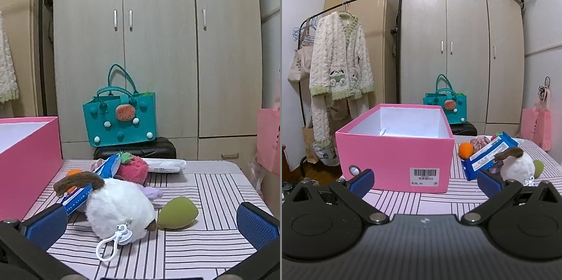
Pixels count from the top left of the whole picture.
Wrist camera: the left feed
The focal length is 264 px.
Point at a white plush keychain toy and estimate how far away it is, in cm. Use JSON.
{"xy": [119, 210], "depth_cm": 27.7}
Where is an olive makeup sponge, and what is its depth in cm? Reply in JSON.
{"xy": [178, 214], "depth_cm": 32.8}
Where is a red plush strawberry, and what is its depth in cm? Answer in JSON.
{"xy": [133, 169], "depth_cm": 38.7}
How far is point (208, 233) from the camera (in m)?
0.324
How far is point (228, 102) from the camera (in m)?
1.296
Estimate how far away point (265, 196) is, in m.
1.269
